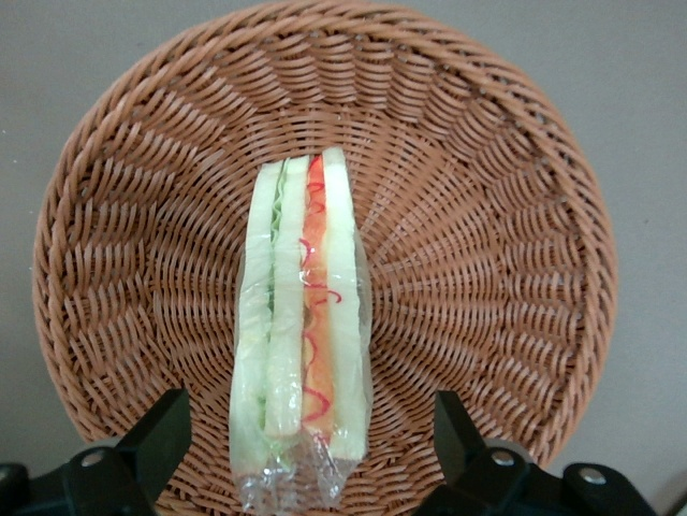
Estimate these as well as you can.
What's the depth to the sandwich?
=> 16.2 cm.
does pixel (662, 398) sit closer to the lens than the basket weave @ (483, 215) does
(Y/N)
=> N.
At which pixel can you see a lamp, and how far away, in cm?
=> Not in the image.
